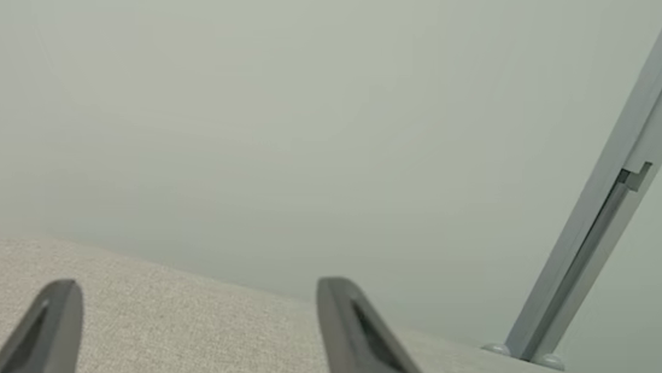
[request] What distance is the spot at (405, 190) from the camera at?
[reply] 707 millimeters
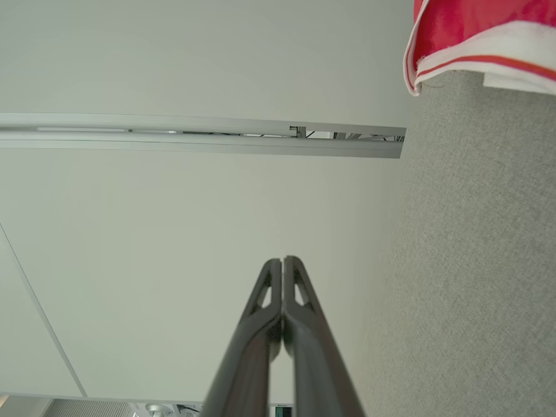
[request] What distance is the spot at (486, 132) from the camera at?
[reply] 210 millimeters
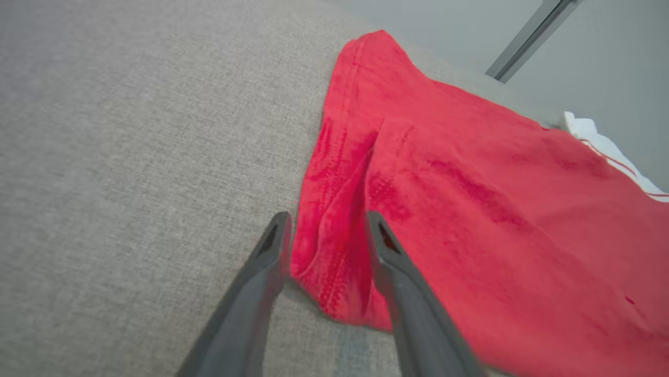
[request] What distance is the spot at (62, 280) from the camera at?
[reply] 83 millimeters
